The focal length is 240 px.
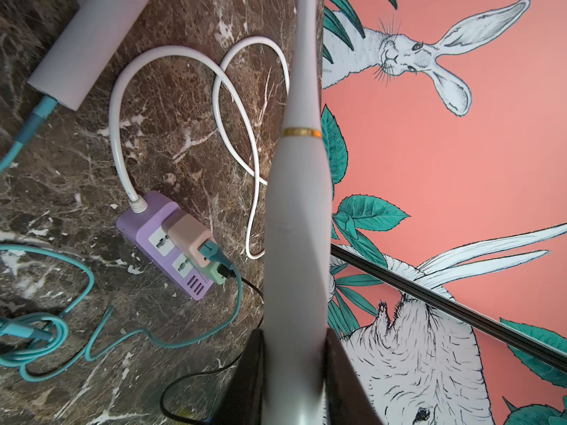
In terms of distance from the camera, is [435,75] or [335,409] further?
[435,75]

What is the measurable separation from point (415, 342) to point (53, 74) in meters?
0.95

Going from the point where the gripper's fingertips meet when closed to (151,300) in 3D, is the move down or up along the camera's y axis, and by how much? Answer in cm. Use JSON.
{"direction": "down", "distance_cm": 5.5}

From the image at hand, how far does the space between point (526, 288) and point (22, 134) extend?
956mm

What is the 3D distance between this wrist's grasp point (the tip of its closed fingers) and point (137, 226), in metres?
0.19

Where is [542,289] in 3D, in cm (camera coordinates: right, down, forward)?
(66.2, 18.3, 58.4)

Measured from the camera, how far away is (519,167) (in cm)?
43.6

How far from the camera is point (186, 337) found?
15.98 inches

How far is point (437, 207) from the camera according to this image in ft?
1.96

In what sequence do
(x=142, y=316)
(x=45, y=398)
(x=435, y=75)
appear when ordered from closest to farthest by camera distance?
(x=45, y=398) < (x=142, y=316) < (x=435, y=75)

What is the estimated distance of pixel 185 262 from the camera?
292 millimetres

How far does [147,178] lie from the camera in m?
0.24

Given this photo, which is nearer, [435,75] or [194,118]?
[194,118]

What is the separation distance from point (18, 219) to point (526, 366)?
1.12 m

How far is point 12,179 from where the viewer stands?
0.545ft

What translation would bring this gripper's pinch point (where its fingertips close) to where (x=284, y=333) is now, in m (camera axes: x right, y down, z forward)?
(-0.004, -0.011, -0.017)

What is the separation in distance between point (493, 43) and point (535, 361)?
0.86 meters

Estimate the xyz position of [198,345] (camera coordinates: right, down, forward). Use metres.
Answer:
(-0.153, 0.226, 0.448)

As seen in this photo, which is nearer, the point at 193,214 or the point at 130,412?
the point at 193,214

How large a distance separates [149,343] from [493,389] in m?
0.89

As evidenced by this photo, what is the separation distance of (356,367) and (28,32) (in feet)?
2.90

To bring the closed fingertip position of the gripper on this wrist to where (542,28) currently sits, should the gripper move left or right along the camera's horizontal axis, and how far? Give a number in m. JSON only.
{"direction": "right", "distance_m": 0.354}

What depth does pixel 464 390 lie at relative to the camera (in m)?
0.67

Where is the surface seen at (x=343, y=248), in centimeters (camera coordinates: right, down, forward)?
(24.2, 13.2, 95.2)

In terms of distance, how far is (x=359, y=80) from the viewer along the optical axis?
0.49 m

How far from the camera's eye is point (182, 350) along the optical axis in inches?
16.11

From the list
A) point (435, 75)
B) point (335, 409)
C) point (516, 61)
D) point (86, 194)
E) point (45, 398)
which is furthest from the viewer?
point (435, 75)
